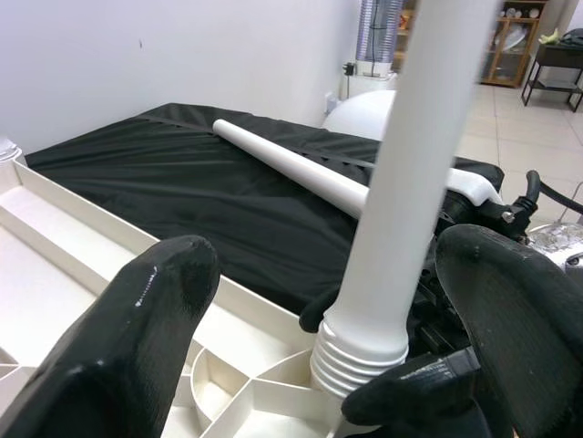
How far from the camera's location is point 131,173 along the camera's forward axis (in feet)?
1.74

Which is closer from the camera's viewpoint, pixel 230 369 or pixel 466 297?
pixel 466 297

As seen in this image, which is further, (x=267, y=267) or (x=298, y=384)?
(x=267, y=267)

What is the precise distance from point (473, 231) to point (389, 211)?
0.08 metres

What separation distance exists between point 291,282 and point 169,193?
23.8cm

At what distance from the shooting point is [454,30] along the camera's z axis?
14.3 centimetres

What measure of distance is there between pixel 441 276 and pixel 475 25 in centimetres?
10.5

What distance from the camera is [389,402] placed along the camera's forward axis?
0.543 ft

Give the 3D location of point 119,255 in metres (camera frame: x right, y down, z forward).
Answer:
(-0.159, 0.033, 0.339)

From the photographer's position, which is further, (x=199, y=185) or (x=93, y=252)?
(x=199, y=185)

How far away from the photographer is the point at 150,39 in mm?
668

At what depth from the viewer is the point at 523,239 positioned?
22.5cm

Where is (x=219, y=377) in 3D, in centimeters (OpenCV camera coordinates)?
(-4.6, 9.8, 23.0)

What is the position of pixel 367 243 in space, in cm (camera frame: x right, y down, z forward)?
(3.5, 1.2, 17.7)

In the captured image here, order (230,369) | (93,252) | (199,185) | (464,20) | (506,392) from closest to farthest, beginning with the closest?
(506,392) → (464,20) → (230,369) → (93,252) → (199,185)

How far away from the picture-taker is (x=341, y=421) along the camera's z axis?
196 mm

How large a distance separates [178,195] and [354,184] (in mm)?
233

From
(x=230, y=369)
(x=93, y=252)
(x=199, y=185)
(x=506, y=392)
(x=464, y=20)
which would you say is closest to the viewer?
(x=506, y=392)

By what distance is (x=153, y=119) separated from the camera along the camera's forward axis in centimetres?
69.2

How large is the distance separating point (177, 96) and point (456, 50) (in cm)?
71.0

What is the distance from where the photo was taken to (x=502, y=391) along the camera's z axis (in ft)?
0.24

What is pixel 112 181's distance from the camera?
0.51m

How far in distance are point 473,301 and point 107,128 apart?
68.7cm
